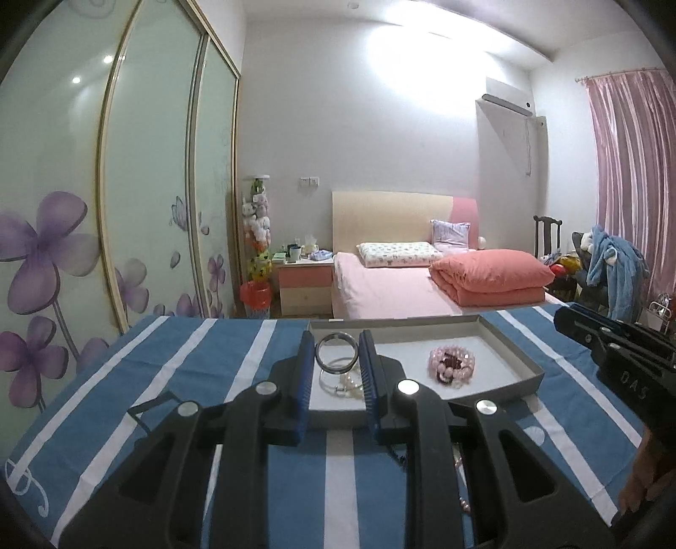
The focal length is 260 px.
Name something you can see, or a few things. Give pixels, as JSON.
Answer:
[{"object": "silver ring", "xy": [337, 353]}]

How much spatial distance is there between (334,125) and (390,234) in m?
1.141

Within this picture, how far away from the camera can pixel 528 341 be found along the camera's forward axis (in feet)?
1.284

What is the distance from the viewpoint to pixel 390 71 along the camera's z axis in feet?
6.411

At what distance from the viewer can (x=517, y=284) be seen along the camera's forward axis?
3.971ft

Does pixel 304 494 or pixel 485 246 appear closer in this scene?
pixel 304 494

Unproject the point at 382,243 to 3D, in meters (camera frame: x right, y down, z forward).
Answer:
(0.398, -0.286, 2.272)

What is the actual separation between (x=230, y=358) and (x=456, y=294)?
51.61 inches

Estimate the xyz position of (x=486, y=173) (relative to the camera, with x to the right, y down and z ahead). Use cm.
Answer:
(160.6, -110.2, 230.6)

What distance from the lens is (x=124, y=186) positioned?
732 mm

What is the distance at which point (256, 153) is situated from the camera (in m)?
2.103

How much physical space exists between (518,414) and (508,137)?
10.459 feet

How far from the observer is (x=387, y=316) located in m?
1.218

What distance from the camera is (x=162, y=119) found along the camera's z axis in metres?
0.907

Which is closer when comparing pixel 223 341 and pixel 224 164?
pixel 223 341

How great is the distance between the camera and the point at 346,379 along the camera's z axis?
12.78 inches

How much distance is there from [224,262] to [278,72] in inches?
73.99

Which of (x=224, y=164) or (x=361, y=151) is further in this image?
(x=361, y=151)
